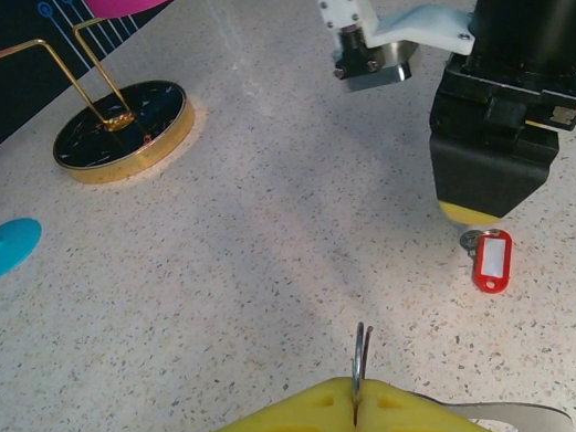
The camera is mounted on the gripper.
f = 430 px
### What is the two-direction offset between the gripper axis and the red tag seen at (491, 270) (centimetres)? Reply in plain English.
To line the gripper up with the red tag seen at (491, 270) in its own frame, it should move 8.9 cm right and 7.0 cm down.

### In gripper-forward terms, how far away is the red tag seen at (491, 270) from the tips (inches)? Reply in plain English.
The fingertips would draw level with the red tag seen at (491, 270) after a forward move of 7.1 in.

